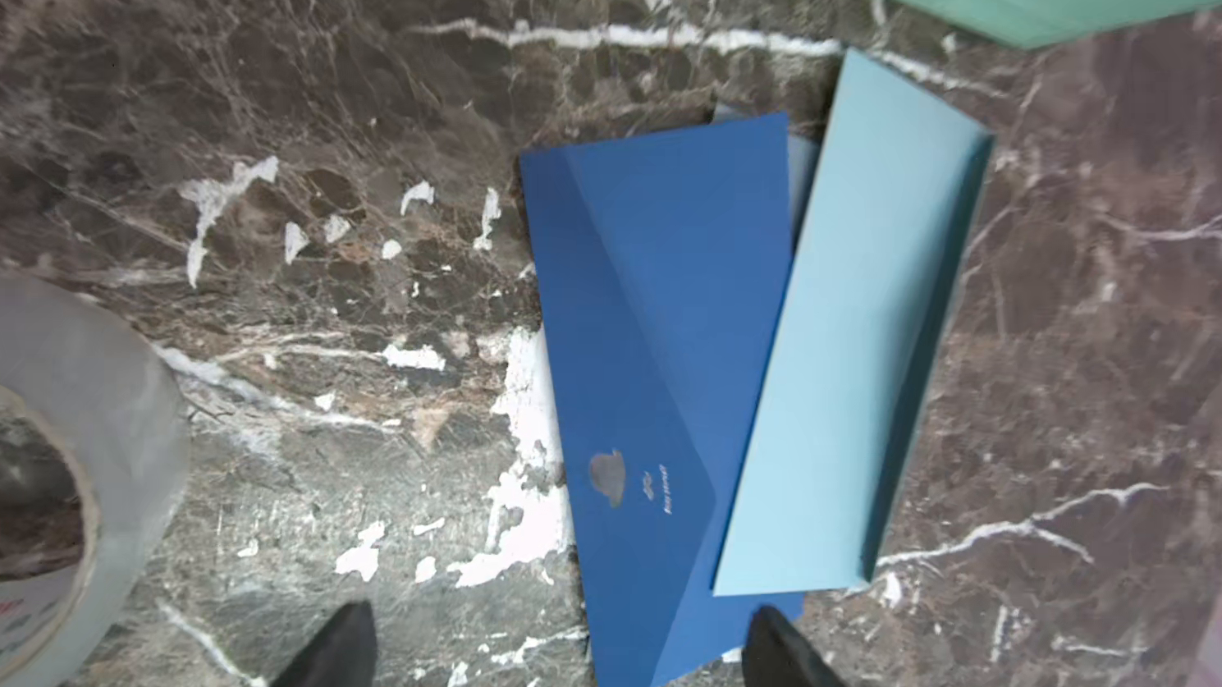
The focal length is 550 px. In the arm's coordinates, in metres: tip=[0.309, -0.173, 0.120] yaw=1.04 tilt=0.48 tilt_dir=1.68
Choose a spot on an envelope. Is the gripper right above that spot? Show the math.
Envelope: pixel (661, 213)
Where the gripper would land: (439, 418)
Error right in the image ≈ 0.082 m
Error up in the image ≈ 0.067 m
Image right, in the arm's axes = (cos(yaw), sin(yaw)) = (cos(1.04), sin(1.04)) = (0.506, 0.862)
Image up, in the arm's axes = (-sin(yaw), cos(yaw)) = (-0.862, 0.506)
Move = error right · image right + error up · image up = 0.082 · (0.506, 0.862) + 0.067 · (-0.862, 0.506) = (-0.016, 0.105) m
Goal = tip + move = (0.309, -0.173) + (-0.016, 0.105) = (0.293, -0.068) m
Distance to move = √((-0.016)² + 0.105²) = 0.106 m
Lined up (within 0.02 m)? 0.106 ≥ 0.02, so no
